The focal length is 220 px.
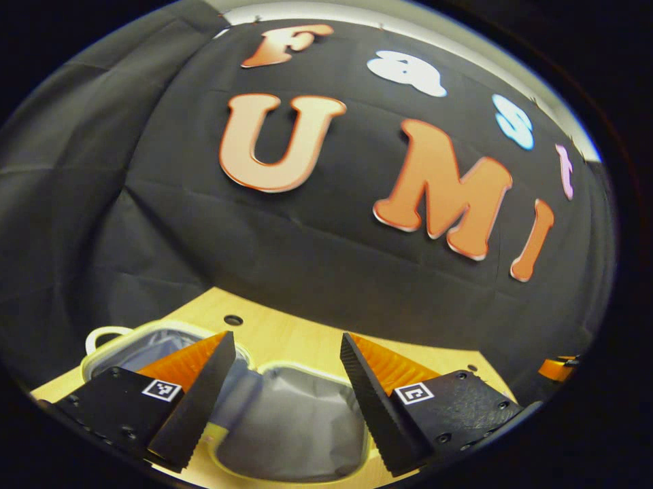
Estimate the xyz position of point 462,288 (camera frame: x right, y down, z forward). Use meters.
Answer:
(0.461, 0.157, 0.610)

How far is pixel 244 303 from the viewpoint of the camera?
651 mm

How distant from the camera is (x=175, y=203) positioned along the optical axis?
1.821 ft

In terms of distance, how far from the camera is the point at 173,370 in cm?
7.2

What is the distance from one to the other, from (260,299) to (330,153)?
21.60 inches

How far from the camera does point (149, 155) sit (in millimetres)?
502

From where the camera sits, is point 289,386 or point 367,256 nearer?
point 289,386

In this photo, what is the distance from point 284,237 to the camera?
59.6 centimetres

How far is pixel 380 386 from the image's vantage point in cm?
8.0

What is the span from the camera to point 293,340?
0.549 meters

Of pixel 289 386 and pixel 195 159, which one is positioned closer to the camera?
pixel 289 386

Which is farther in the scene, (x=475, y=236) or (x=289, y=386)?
(x=475, y=236)

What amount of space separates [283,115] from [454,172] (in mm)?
506

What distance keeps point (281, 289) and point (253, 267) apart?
0.117 m

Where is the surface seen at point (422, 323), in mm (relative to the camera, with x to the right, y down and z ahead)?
(337, 297, 649)

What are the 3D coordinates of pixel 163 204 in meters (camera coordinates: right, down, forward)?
(-0.517, -0.156, 0.546)

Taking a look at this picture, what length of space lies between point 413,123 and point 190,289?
3.050 feet

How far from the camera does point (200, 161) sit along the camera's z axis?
1.756 feet

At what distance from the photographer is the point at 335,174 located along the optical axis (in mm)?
527

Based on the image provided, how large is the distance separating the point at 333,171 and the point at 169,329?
565 mm

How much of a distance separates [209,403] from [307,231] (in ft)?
1.743
